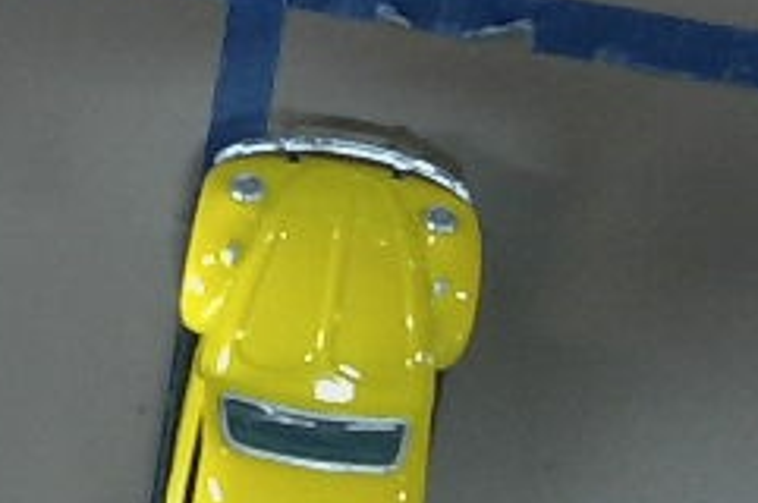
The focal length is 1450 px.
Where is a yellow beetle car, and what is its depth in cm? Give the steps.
Position in the image: (328, 303)
Edge pixels: (177, 425), (427, 473)
Size in pixels = sqrt((427 - 177)^2 + (473 - 425)^2) = 255 px
Physical size: about 4.0 cm
Distance from the camera = focal length * physical size / size in pixels = 1450 * 4.0 / 255 = 22.7 cm
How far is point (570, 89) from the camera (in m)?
0.244
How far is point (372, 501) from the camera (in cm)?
22.1
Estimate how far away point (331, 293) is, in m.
0.221
